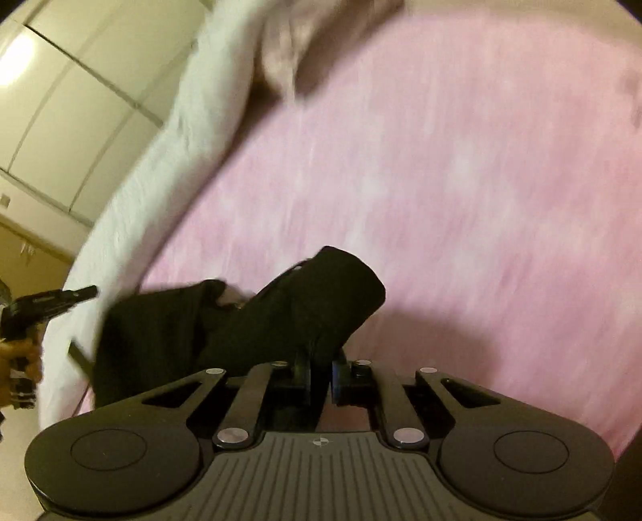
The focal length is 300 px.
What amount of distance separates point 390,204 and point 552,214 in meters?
0.17

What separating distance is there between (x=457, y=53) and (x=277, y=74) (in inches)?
14.42

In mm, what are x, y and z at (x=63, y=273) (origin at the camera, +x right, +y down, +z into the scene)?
(-1856, -18, 1632)

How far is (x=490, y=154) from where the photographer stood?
25.4cm

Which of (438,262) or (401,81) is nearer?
(438,262)

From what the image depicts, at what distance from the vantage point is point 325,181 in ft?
1.25

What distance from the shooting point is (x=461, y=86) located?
0.30 meters

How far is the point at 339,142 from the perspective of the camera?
395 mm

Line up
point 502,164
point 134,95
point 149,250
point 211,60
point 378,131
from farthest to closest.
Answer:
point 134,95, point 149,250, point 211,60, point 378,131, point 502,164

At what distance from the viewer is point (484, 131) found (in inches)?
10.47

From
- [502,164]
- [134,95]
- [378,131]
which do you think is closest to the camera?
[502,164]

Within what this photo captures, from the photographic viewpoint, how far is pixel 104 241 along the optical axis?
65.8cm

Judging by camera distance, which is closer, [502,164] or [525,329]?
[525,329]

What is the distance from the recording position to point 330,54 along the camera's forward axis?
0.51 m

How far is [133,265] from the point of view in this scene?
624 millimetres

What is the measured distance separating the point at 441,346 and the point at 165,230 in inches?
24.34

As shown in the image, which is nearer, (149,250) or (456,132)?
(456,132)

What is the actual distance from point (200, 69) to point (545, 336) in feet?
2.56

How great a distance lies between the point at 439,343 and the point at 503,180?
0.558 ft

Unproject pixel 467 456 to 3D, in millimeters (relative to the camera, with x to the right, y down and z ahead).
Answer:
(31, 36, 45)

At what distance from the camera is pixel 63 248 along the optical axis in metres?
1.53

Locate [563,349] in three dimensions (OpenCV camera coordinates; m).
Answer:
(0.193, 0.057, 0.164)

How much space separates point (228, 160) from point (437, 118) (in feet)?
1.44
